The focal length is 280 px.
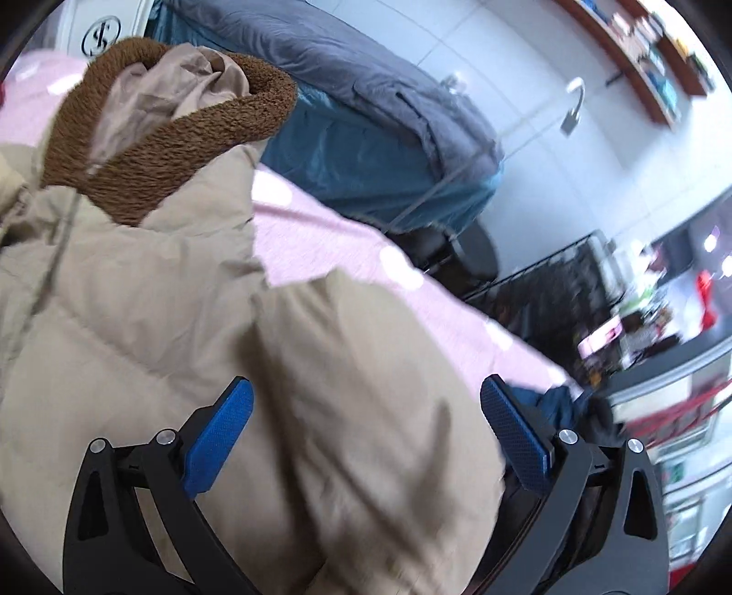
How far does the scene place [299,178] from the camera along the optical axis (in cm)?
75.0

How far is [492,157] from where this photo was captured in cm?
51.7

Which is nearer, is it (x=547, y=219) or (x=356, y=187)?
(x=356, y=187)

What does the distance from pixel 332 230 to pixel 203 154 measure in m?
0.141

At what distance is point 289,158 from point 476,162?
1.691 feet

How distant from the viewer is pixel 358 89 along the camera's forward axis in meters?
0.489

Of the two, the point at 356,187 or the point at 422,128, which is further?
the point at 356,187

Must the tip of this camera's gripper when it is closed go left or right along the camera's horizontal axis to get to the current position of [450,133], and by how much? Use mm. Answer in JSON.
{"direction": "right", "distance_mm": 167}

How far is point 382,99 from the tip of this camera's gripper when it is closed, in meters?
0.586

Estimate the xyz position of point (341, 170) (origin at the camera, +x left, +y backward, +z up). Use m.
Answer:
(0.067, -0.670, 0.341)

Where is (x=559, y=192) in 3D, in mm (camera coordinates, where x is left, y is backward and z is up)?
(-809, -913, 464)

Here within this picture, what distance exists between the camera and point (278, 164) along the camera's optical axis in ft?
2.457

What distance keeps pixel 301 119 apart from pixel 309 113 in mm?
34

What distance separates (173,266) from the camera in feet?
0.347

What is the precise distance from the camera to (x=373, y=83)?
0.476 metres

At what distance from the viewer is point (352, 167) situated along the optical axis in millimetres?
650

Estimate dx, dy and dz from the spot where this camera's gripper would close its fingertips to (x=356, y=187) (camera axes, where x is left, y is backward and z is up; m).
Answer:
(0.030, -0.552, 0.330)

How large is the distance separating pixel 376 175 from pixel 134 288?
63.1 cm

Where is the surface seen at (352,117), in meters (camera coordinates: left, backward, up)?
(0.035, -0.547, 0.425)

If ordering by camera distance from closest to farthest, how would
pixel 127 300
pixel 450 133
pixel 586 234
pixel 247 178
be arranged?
pixel 127 300, pixel 247 178, pixel 450 133, pixel 586 234

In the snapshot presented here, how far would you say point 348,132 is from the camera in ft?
1.913

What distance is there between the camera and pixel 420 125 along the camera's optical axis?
0.483 meters

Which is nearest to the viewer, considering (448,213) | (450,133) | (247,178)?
(247,178)

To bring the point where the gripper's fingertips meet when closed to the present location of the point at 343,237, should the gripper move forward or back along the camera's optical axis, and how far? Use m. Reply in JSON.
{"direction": "forward", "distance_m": 0.125}

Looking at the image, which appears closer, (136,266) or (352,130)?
(136,266)

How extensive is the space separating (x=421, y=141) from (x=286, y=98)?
41.7cm

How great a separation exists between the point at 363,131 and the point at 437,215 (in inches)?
10.68
